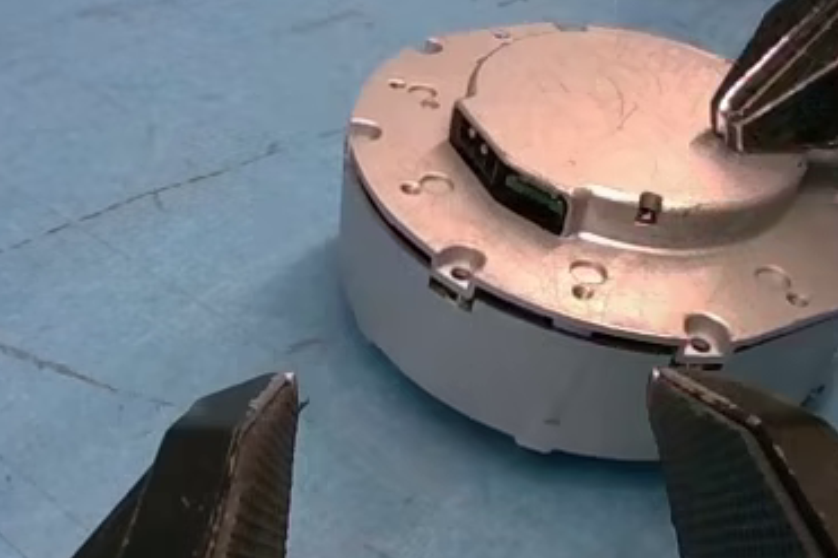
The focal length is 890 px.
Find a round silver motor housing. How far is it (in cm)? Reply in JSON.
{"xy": [559, 238], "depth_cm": 13.5}
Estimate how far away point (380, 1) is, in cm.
28.1
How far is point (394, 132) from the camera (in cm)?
15.1
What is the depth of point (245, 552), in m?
0.08
